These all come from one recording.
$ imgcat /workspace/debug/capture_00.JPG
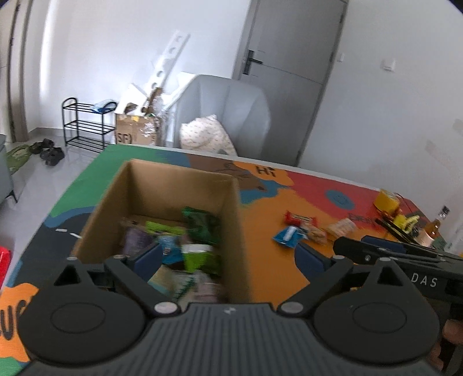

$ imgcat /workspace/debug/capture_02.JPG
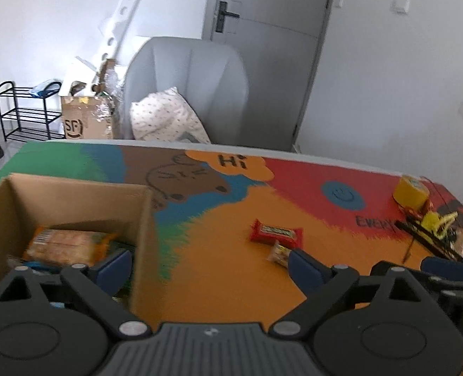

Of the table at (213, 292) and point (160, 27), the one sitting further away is point (160, 27).
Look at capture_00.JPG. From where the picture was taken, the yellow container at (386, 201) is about 0.53 m away.
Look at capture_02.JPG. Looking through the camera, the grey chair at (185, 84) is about 0.98 m away.
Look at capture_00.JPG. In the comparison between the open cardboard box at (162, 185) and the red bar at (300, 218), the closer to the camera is the open cardboard box.
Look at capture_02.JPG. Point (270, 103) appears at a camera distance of 1.99 m.
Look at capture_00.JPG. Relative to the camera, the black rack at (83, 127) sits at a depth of 1.90 m.
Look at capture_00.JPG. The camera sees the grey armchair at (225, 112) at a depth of 1.08 m.
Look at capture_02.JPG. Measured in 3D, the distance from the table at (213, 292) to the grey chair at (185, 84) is 0.90 m.
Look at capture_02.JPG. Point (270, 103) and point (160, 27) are 1.02 m apart.
